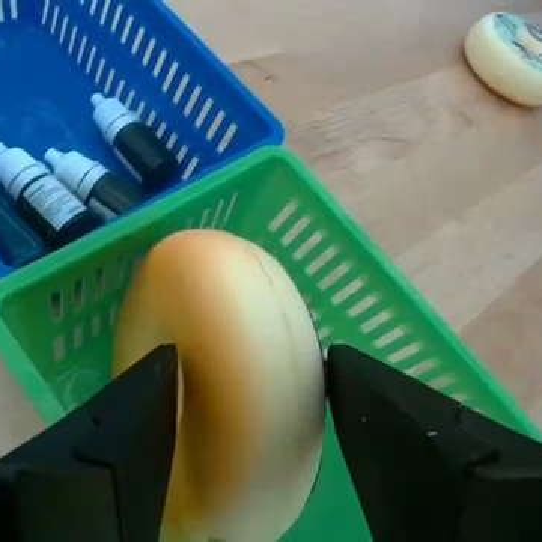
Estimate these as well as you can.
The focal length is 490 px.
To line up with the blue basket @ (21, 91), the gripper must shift left.
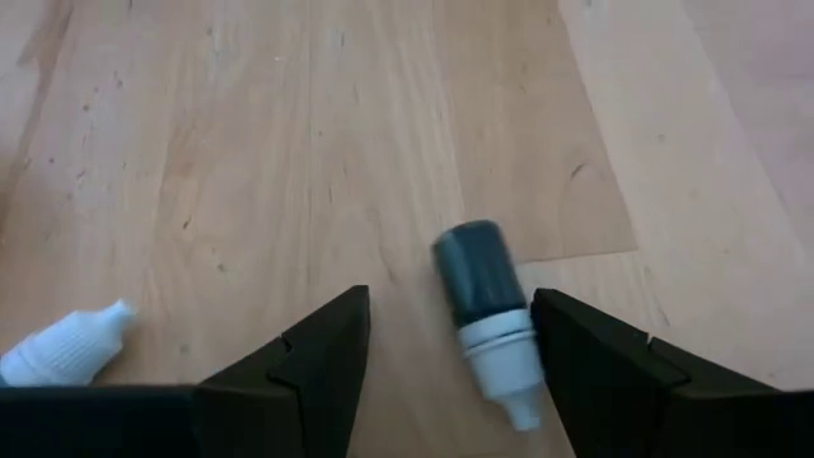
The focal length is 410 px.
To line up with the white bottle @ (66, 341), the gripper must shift left.
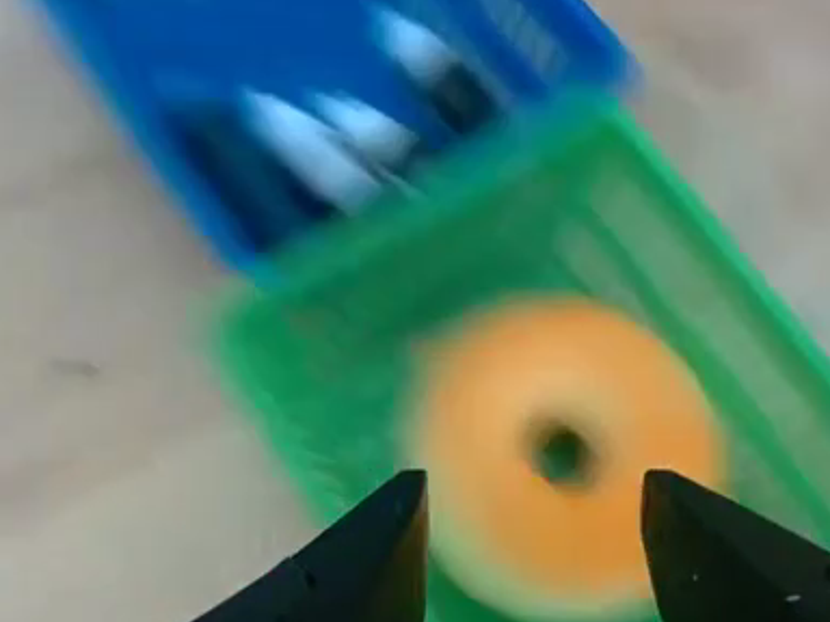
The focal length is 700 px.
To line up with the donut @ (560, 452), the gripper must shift right.
